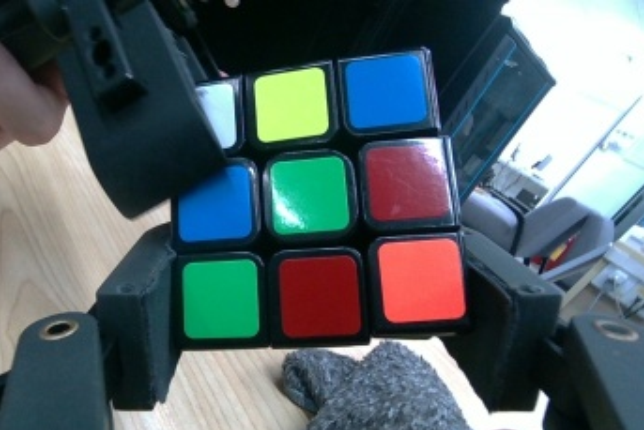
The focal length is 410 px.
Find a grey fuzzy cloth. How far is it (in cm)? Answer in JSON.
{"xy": [380, 399], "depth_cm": 18.4}
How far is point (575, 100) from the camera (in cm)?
379.3
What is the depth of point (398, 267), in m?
0.074
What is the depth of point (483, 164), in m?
1.800
